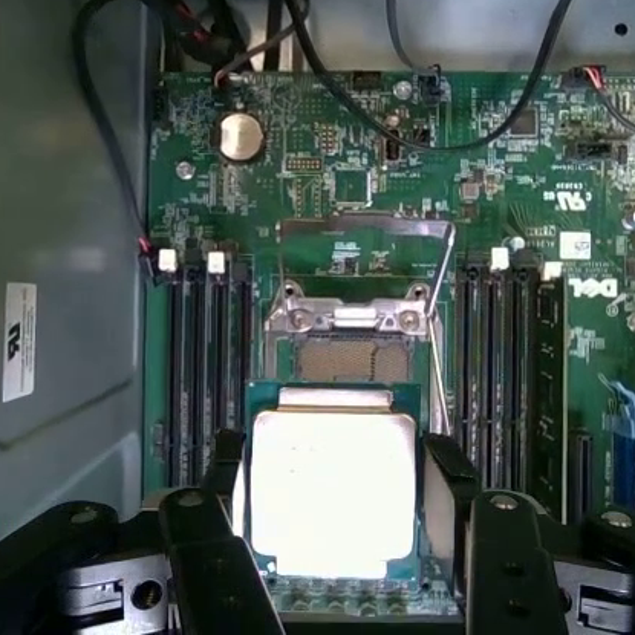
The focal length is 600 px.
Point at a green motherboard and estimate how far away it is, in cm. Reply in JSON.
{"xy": [569, 213], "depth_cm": 26.0}
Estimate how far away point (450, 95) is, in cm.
26.4
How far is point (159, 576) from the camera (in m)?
0.096
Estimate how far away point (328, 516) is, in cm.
14.0
